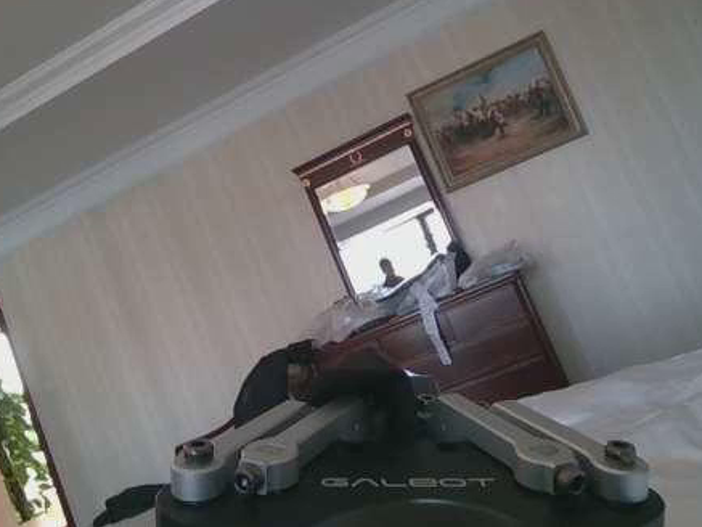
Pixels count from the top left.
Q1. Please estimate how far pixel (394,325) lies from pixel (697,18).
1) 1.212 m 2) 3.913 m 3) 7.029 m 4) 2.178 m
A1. 4) 2.178 m

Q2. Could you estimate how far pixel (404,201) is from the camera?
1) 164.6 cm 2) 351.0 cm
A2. 2) 351.0 cm

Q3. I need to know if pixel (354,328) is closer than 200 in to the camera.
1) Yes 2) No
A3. 1) Yes

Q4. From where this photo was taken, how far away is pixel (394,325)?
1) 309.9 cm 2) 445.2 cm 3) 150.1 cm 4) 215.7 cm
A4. 1) 309.9 cm

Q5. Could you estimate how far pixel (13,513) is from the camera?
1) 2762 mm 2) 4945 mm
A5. 2) 4945 mm

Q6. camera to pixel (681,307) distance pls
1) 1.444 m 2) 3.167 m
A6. 2) 3.167 m

